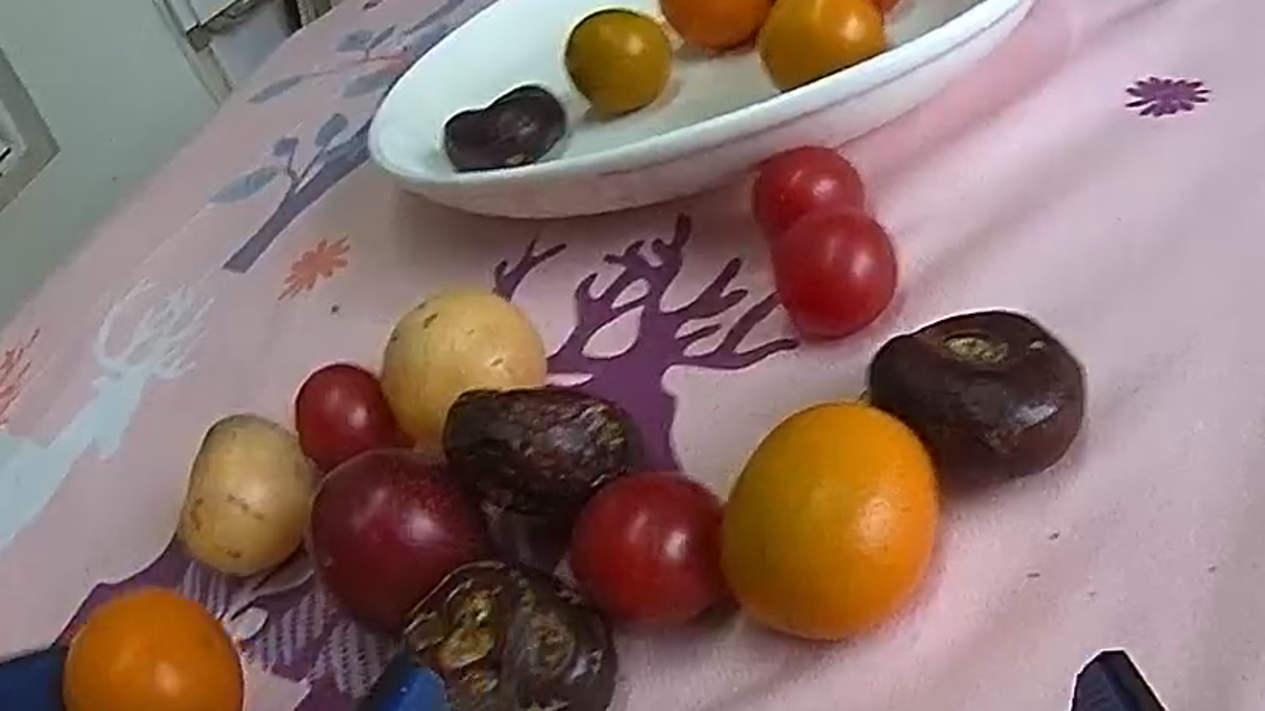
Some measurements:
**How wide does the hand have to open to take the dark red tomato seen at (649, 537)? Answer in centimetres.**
2.7

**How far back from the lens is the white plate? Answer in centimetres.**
23.2

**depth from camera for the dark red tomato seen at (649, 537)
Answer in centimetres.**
16.4

